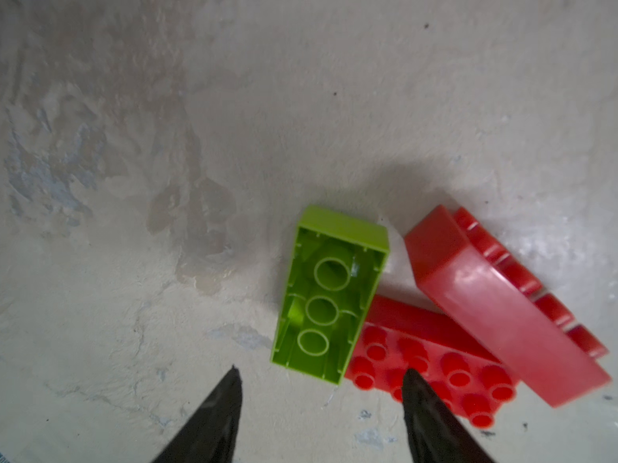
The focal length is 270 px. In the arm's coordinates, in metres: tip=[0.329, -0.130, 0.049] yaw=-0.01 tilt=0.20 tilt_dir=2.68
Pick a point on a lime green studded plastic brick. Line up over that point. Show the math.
Lime green studded plastic brick: pixel (342, 245)
Where the gripper would land: (325, 349)
Error right in the picture ≈ 0.005 m
Error up in the picture ≈ 0.043 m
Picture right, in the arm's axes = (cos(yaw), sin(yaw)) = (cos(-0.01), sin(-0.01)) = (1.000, -0.010)
Picture up, in the arm's axes = (-sin(yaw), cos(yaw)) = (0.010, 1.000)
Move = error right * picture right + error up * picture up = 0.005 * (1.000, -0.010) + 0.043 * (0.010, 1.000) = (0.005, 0.043) m
Goal = tip + move = (0.329, -0.130) + (0.005, 0.043) = (0.334, -0.087) m
Length of the move = sqrt(0.005^2 + 0.043^2) = 0.043 m
Already lined up (within 0.02 m)? 0.043 >= 0.02, so no
